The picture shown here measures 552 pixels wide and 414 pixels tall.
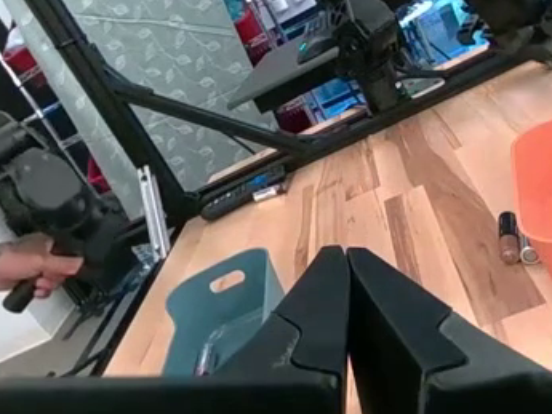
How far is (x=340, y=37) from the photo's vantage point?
67.9 cm

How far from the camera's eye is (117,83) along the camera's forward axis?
0.749 metres

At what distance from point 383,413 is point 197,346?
397mm

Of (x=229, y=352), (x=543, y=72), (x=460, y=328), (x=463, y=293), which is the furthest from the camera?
(x=543, y=72)

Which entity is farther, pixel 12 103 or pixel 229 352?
pixel 12 103

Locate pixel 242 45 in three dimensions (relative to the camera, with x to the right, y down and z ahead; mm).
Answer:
(-138, -670, 2135)

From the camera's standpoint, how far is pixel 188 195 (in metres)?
0.821

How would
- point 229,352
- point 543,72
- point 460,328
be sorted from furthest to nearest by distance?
point 543,72
point 229,352
point 460,328

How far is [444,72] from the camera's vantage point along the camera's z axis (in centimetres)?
72.6

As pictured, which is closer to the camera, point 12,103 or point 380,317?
point 380,317

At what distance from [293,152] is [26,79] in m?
2.260

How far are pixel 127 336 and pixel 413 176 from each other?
359 mm

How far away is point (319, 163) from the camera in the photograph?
74.7 centimetres

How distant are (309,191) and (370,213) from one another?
15.2 cm

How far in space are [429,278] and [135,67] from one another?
6.562 ft

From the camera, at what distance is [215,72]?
2.178m

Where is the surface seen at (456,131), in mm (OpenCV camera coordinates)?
(212, -88, 599)

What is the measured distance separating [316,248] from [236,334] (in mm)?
125

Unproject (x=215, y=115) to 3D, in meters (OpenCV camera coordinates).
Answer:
(-0.089, -0.136, 0.771)

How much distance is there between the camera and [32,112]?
2577 mm

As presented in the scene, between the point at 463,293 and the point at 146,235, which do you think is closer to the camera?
the point at 463,293

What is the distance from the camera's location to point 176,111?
2.498 ft

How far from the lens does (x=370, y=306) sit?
8.2cm
